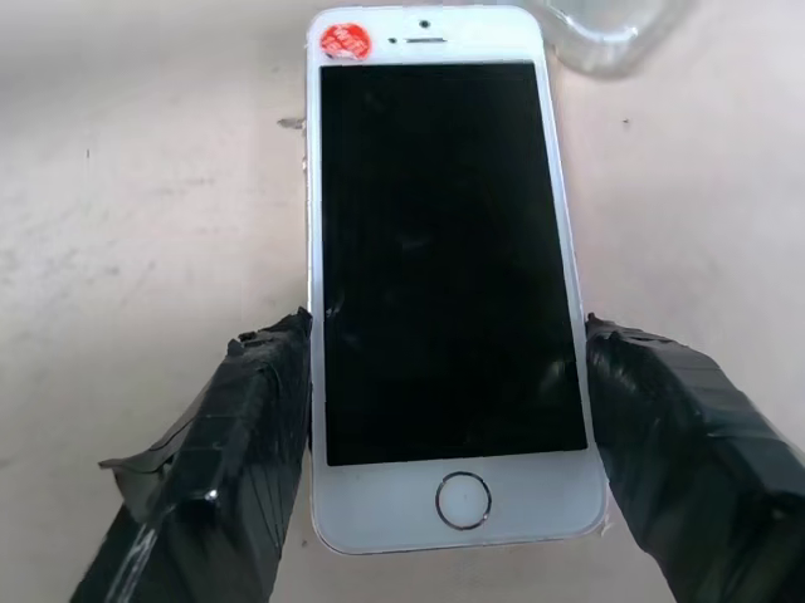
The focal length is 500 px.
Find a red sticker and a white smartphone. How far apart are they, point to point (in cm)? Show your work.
Red sticker: pixel (345, 40), depth ≈ 11.2 cm
White smartphone: pixel (454, 432), depth ≈ 9.1 cm
Offset in the image plane ≈ 8.7 cm
Depth offset = 11.2 − 9.1 = 2.1 cm
Total distance = √(offset in the image plane² + depth offset²) = √(8.7² + 2.1²) = 8.9 cm
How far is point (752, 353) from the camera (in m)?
0.104
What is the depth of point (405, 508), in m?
0.088
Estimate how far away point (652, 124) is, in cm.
11.6
